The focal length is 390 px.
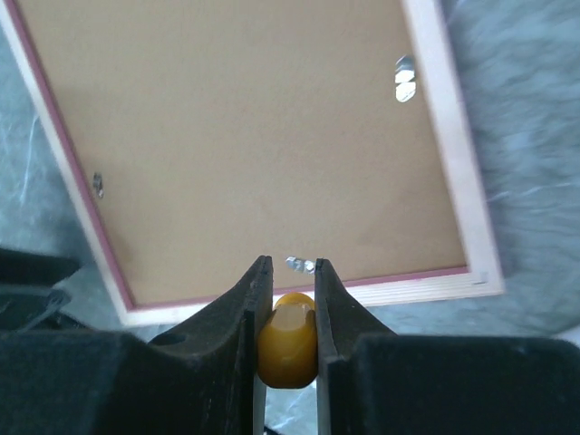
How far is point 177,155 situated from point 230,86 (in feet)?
0.246

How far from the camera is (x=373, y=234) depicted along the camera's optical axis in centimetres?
25.8

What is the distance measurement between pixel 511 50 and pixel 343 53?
0.093 metres

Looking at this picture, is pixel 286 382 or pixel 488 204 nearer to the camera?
pixel 286 382

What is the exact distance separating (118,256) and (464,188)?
30.7cm

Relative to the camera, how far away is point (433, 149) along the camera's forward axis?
229 millimetres

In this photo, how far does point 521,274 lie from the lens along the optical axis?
22.5 cm

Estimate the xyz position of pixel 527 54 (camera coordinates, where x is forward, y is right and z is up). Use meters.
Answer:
(0.195, 0.123, 0.084)

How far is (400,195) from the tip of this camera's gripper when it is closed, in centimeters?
12.1

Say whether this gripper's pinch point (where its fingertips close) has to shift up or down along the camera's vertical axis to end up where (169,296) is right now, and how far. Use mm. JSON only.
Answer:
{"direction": "down", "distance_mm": 53}

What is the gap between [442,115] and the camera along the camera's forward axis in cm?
21.9

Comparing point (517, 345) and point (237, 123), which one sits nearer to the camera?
point (517, 345)

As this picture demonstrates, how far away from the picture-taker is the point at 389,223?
25.2cm

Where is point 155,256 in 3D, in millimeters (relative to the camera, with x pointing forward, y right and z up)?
(351, -117, -34)

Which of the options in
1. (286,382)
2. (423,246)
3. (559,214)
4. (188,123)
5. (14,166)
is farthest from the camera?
(14,166)

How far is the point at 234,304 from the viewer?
3.79 inches

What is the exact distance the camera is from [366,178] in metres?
0.252

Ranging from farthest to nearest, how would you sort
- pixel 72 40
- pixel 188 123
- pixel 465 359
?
pixel 72 40
pixel 188 123
pixel 465 359

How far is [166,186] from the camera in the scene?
330 mm

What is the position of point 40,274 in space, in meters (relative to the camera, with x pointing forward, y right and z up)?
(0.380, -0.234, -0.053)

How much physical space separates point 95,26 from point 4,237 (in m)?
0.301

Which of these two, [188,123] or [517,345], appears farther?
[188,123]

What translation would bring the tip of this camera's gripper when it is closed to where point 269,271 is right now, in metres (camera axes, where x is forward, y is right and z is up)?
(-0.025, -0.009, 0.001)

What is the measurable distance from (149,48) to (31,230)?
274 mm

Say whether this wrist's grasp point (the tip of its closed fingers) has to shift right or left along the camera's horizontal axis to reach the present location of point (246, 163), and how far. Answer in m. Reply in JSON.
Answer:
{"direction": "left", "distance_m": 0.033}

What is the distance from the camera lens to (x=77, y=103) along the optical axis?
0.357 meters

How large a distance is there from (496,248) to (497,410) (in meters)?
0.226
